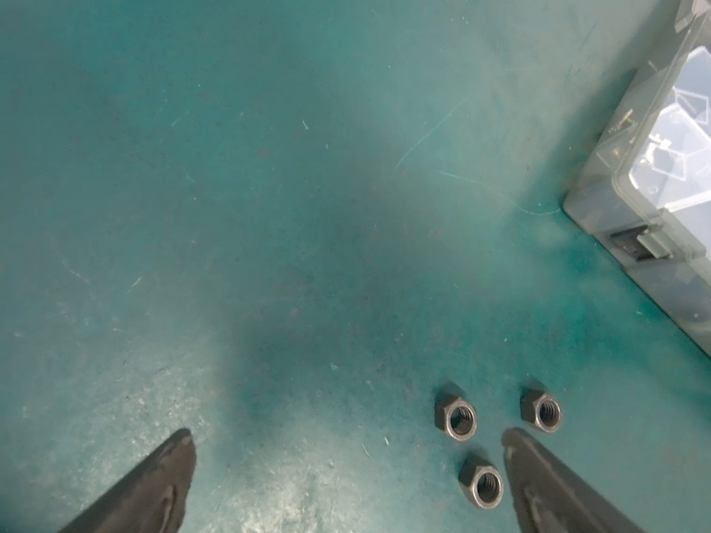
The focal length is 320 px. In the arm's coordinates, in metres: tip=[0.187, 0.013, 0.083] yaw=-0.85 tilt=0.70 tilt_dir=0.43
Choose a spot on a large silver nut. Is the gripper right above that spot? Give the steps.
Large silver nut: at (454, 413)
Where the gripper would land: (310, 404)
Gap right in the picture ~ 0.086 m
Gap up in the picture ~ -0.009 m
Picture right, in the arm's axes = (cos(yaw), sin(yaw)) = (cos(-0.85), sin(-0.85)) = (0.660, -0.751)
Picture up, in the arm's axes = (-sin(yaw), cos(yaw)) = (0.751, 0.660)
Move = gap right * picture right + gap up * picture up = 0.086 * (0.660, -0.751) + (-0.009) * (0.751, 0.660) = (0.050, -0.071) m
Goal = tip + move = (0.187, 0.013) + (0.050, -0.071) = (0.237, -0.058) m
Length of the move = sqrt(0.050**2 + (-0.071)**2) = 0.087 m
Lined up (within 0.02 m)? 0.087 >= 0.02, so no
